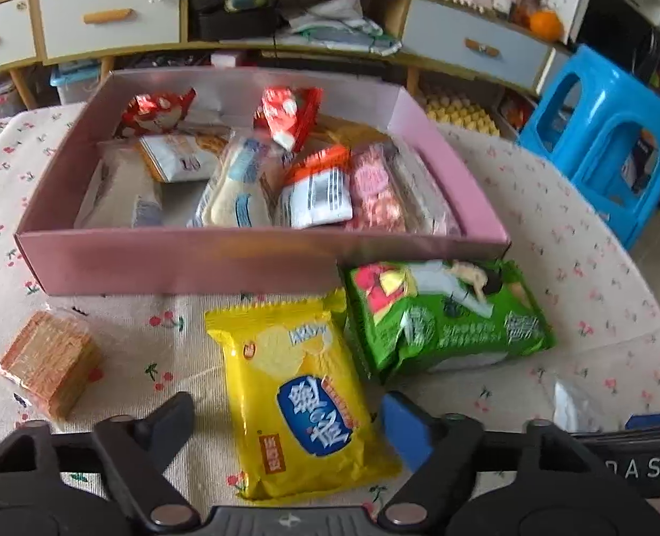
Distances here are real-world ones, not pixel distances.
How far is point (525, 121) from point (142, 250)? 142.8 centimetres.
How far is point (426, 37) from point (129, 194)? 98.9 centimetres.
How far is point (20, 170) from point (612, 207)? 109.3 centimetres.
